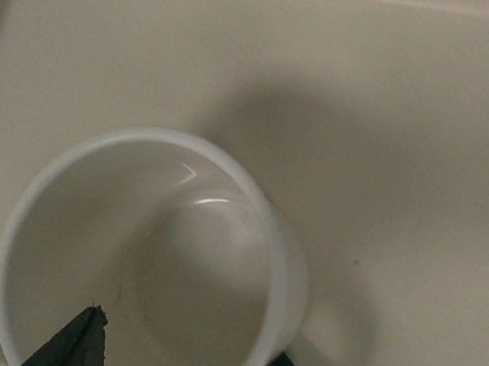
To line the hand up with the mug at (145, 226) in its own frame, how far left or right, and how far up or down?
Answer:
6.1 cm left, 7.1 cm down
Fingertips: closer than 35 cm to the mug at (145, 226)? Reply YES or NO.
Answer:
YES
